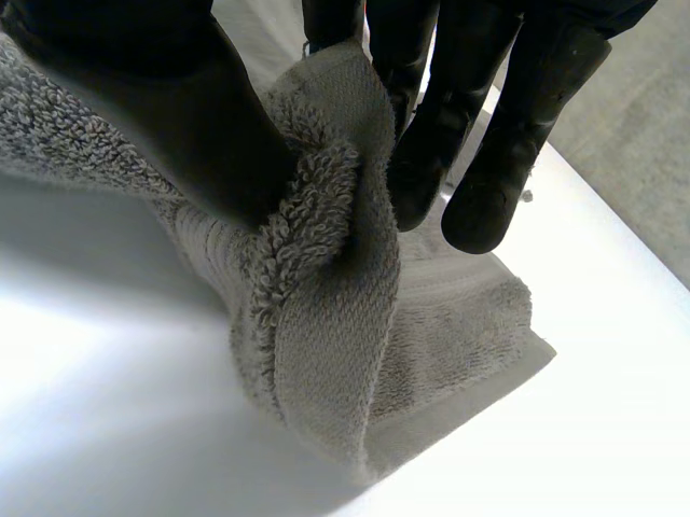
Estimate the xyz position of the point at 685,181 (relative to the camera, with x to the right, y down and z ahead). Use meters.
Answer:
(0.471, -0.101, 0.575)

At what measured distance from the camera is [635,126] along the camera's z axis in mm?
616

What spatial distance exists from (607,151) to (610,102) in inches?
2.84

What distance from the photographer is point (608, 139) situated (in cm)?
64.4

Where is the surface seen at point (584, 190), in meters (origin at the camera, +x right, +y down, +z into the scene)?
(0.365, -0.097, 0.631)

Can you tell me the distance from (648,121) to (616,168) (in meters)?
0.074

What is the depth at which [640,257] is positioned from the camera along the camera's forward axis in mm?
558

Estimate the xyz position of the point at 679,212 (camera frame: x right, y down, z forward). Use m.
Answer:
(0.469, -0.058, 0.582)

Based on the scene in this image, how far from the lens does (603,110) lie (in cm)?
64.6

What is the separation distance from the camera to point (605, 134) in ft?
2.119

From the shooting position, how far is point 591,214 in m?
0.572

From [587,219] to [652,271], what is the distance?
111mm

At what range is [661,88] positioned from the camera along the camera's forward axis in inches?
23.18

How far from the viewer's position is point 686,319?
500 millimetres

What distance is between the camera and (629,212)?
629 millimetres
